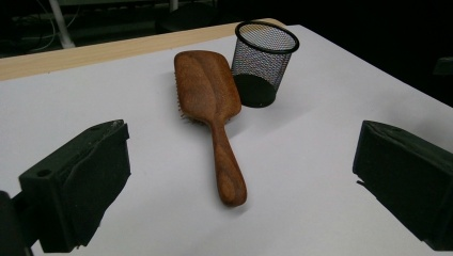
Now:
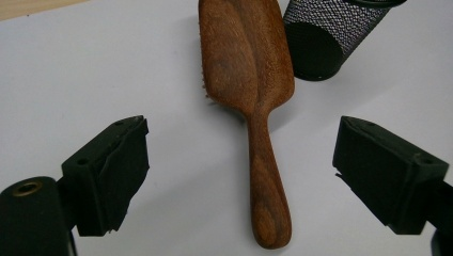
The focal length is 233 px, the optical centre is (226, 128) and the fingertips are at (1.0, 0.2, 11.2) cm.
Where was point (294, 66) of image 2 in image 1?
[240, 96]
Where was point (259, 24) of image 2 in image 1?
[214, 69]
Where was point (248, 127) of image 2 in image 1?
[211, 129]
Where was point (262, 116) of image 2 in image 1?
[220, 121]
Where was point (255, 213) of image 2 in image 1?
[219, 180]
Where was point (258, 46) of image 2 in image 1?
[214, 81]
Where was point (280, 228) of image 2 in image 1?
[237, 188]
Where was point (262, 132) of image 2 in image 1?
[220, 131]
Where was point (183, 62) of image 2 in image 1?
[163, 98]
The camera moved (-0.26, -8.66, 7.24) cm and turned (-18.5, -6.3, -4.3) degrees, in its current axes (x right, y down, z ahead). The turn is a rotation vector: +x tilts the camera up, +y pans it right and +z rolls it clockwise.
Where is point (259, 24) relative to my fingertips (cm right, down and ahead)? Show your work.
Same point in image 1: (214, 69)
Lens distortion: small
With the camera's turn undone = (214, 69) rotated by (18.5, 6.3, 4.3) degrees = (248, -22)
Shift in y = -22 - 24 = -46 px
Pixels from centre = -22 - 128 = -150 px
Depth = (focal length * move down - pixels from centre * move ahead) / shift = (233 * (-8.66) - (-150) * 7.24) / (-46) = (-2017.78 - (-1086)) / (-46) = -931.78 / (-46) = 20.3 cm
Right of the camera = (x - centre x) * depth / focal length = (259 - 226) * 20.3 / 233 = 2.9 cm
Down from the camera = (y - centre y) * depth / focal length = (24 - 128) * 20.3 / 233 = -9.1 cm
From the fingertips = (right, down, depth) - fingertips = (2.9, -9.1, 20.3) - (1.0, 0.2, 11.2) = (1.9, -9.3, 9.1) cm
Is that point where the fingertips would close? no
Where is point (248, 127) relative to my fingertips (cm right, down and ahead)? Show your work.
Same point in image 1: (211, 129)
Lens distortion: small
With the camera's turn undone = (211, 129) rotated by (18.5, 6.3, 4.3) degrees = (240, 51)
Shift in y = 51 - 127 = -76 px
Pixels from centre = 51 - 128 = -77 px
Depth = (focal length * move down - pixels from centre * move ahead) / shift = (233 * (-8.66) - (-77) * 7.24) / (-76) = (-2017.78 - (-557.48)) / (-76) = -1460.3 / (-76) = 19.2 cm
Right of the camera = (x - centre x) * depth / focal length = (248 - 226) * 19.2 / 233 = 1.8 cm
Down from the camera = (y - centre y) * depth / focal length = (127 - 128) * 19.2 / 233 = -0.1 cm
From the fingertips = (right, down, depth) - fingertips = (1.8, -0.1, 19.2) - (1.0, 0.2, 11.2) = (0.8, -0.3, 8.0) cm
Is that point where the fingertips would close? no
